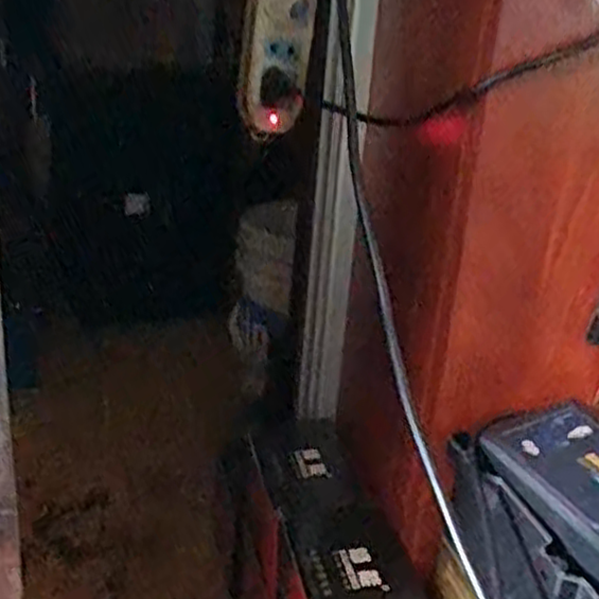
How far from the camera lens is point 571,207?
1.758 feet

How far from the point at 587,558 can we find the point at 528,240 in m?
0.221

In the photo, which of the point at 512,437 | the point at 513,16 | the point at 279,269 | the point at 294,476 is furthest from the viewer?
the point at 279,269

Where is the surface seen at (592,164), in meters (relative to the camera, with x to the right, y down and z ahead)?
(0.198, -0.091, 0.524)

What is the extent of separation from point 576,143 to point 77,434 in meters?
0.854

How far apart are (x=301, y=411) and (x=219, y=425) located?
1.281 feet

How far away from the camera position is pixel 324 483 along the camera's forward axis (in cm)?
71.3

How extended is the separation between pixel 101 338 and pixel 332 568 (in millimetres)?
615

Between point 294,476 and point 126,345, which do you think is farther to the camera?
point 126,345

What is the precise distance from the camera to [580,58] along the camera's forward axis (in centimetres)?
48.8

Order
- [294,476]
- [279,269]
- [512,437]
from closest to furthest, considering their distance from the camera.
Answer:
[512,437] → [294,476] → [279,269]

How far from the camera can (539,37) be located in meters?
0.474

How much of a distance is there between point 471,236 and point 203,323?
822 millimetres

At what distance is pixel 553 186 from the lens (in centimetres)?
52.6

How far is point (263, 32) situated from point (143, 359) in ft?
2.261

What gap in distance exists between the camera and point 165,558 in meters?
1.036

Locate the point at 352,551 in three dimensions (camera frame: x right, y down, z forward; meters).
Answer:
(0.043, 0.203, 0.614)

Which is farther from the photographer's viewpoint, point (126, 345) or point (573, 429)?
point (126, 345)

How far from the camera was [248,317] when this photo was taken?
117.0 cm

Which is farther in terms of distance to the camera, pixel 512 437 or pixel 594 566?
pixel 512 437

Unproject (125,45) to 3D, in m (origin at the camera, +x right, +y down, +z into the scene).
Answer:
(-0.146, -0.214, 0.661)

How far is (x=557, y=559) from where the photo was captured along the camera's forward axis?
42.9 cm

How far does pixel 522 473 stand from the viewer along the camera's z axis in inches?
19.13
